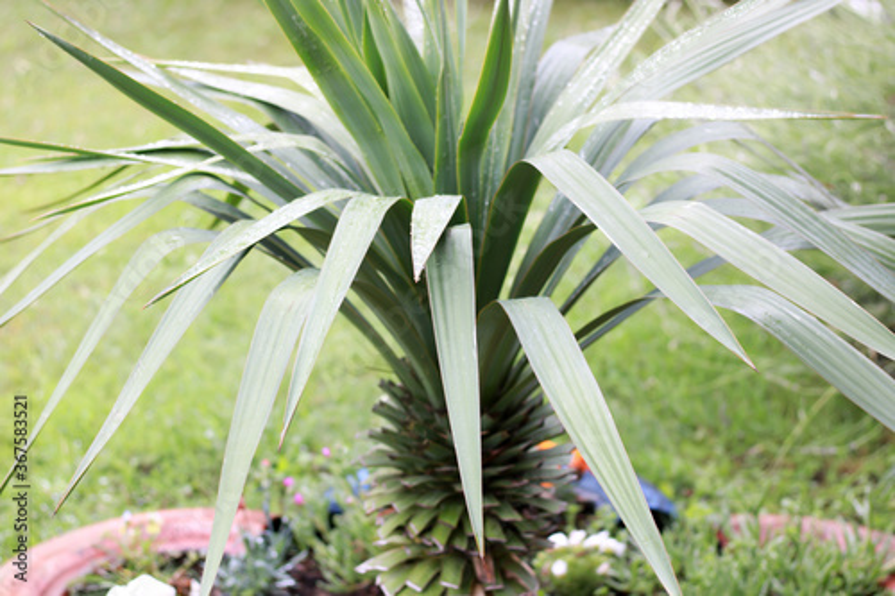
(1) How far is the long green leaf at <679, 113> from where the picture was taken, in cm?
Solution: Estimated at 132.9 centimetres.
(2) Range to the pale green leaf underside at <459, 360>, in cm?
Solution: I'd say 128.4 centimetres.
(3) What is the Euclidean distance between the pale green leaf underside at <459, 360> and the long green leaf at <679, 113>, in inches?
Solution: My estimate is 14.3 inches.
